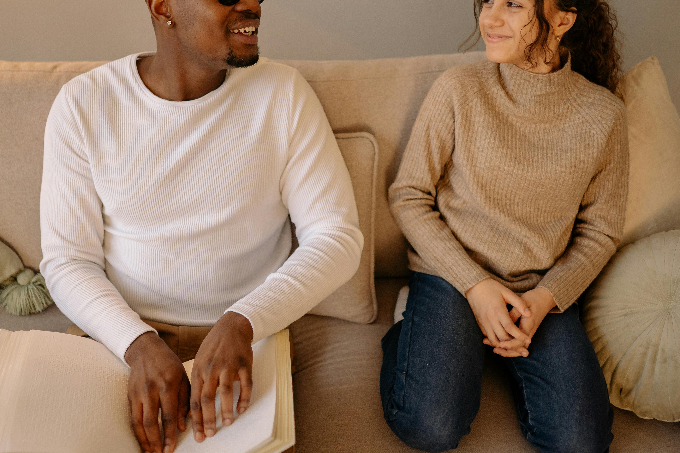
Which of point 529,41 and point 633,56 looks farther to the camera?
point 633,56

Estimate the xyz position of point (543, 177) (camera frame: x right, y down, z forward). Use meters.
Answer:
(0.45, -0.11, 1.24)

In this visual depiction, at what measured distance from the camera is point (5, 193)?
129cm

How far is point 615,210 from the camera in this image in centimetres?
129

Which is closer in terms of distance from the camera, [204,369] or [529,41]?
[204,369]

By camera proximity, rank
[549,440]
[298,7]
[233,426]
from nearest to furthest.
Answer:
[233,426]
[549,440]
[298,7]

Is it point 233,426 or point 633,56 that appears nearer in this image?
point 233,426

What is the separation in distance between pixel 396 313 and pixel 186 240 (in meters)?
0.56

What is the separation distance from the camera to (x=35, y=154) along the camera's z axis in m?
1.27

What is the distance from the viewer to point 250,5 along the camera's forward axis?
1.09 meters

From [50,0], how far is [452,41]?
139cm

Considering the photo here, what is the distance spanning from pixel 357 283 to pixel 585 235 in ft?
1.79

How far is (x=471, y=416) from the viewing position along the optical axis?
3.73 feet

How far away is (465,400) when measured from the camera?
1131mm

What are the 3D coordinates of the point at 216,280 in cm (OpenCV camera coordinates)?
(-27, 12, 117)

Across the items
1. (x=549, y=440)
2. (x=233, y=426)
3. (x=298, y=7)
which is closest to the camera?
(x=233, y=426)

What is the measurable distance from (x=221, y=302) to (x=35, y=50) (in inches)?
50.1

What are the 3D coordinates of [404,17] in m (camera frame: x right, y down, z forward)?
(0.23, -0.74, 1.91)

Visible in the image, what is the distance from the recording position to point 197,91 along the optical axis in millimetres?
1153

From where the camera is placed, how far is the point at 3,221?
132 cm

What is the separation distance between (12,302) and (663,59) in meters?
2.37

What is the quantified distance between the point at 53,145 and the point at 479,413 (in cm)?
107

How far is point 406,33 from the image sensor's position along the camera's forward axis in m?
1.95
